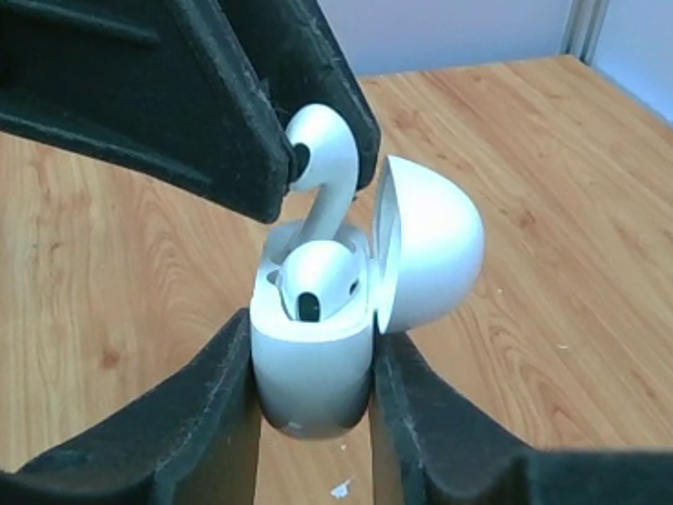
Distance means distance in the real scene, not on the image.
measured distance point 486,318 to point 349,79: 40 cm
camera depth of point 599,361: 48 cm
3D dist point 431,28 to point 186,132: 76 cm
